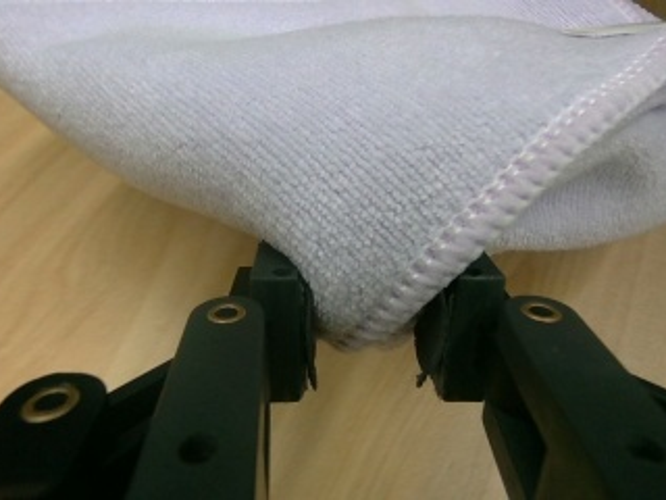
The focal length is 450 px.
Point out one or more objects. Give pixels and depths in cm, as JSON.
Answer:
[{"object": "towel", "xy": [354, 136], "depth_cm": 8.6}]

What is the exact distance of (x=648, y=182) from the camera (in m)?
0.116

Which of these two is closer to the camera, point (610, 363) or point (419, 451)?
point (610, 363)

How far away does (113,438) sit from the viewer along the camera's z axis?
0.063 m

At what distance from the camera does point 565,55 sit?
9.2cm

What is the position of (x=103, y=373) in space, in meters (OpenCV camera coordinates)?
(-0.081, 0.044, 0.157)

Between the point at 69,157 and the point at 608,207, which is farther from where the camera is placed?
the point at 69,157

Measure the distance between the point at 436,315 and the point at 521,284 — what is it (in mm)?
104

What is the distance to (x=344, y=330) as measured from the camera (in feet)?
0.286

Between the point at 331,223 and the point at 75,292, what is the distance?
13.6 cm

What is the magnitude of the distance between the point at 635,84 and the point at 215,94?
0.271 ft

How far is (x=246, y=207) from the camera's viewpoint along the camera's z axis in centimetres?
9.2

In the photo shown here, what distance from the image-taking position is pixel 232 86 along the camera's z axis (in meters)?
0.095

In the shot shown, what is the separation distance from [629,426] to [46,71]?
13.0 cm

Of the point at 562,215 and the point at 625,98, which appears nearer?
the point at 625,98

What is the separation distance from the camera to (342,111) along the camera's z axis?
8.8 centimetres

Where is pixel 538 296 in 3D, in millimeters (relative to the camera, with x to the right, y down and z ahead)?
(36, 8, 79)

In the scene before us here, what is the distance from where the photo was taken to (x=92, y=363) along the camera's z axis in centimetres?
15.9
